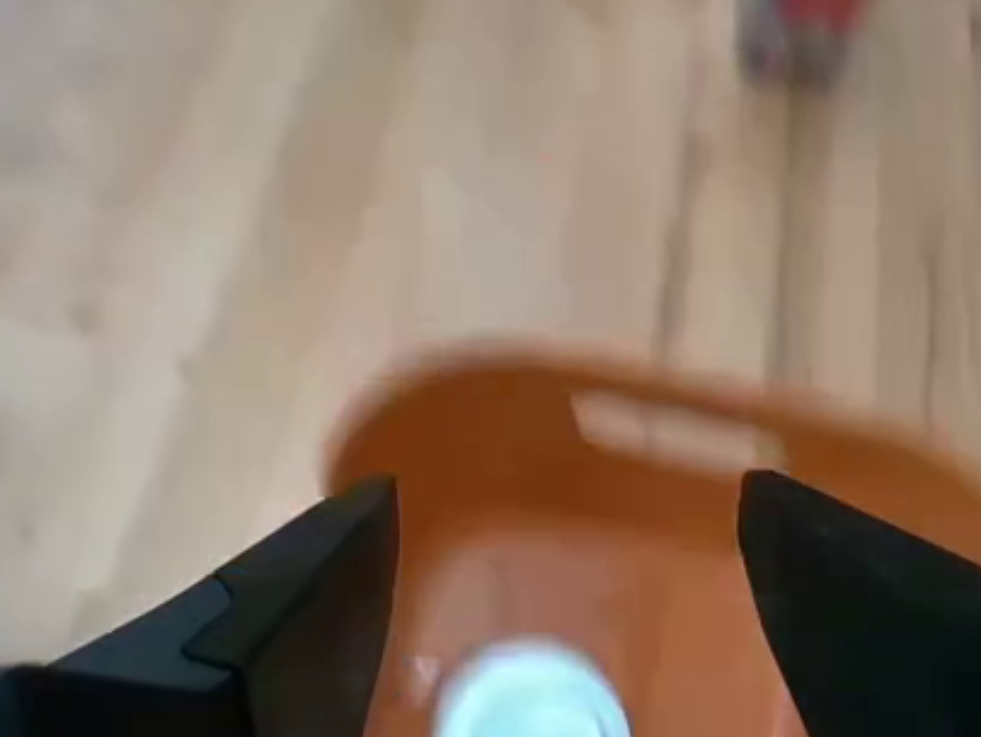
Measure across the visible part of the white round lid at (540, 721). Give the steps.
Real size ≈ 4.6 cm
Edge pixels: (437, 721), (628, 721)
Size in the image = 628 - 437 = 191 px
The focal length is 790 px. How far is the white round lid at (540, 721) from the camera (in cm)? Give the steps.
Depth = focal length · real size / size in the image = 790 · 4.6 / 191 = 19.0 cm
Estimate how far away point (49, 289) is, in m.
0.341
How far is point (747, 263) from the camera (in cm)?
36.6
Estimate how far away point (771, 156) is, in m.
0.390
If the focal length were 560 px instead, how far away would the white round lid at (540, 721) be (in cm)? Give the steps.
Depth = focal length · real size / size in the image = 560 · 4.6 / 191 = 13.5 cm
